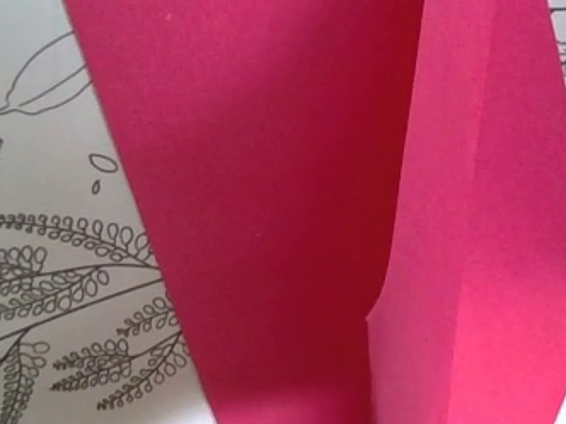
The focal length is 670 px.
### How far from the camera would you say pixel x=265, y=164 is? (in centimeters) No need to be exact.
12

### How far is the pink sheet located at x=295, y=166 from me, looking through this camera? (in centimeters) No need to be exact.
12

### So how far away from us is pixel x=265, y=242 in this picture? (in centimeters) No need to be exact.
12

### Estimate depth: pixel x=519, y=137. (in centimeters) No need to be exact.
14

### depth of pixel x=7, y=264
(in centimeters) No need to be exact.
11

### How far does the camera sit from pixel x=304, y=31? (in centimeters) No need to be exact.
12

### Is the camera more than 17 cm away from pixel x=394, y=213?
nope

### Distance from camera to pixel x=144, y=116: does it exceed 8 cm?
yep

